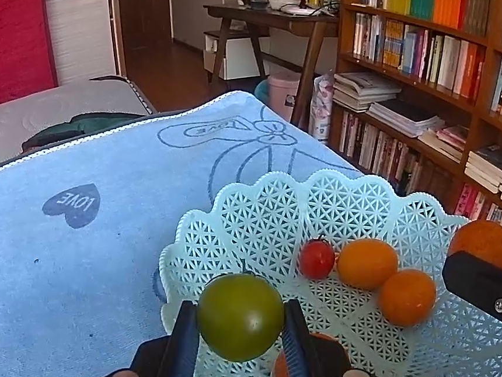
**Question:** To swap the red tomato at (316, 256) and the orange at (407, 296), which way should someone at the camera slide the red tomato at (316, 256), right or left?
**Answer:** right

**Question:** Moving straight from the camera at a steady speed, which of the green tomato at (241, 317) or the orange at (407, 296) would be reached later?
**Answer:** the orange

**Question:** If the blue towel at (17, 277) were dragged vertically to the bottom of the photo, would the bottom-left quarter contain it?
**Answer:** yes

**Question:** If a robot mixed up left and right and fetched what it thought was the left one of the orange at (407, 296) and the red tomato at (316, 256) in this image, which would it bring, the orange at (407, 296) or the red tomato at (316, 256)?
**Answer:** the orange

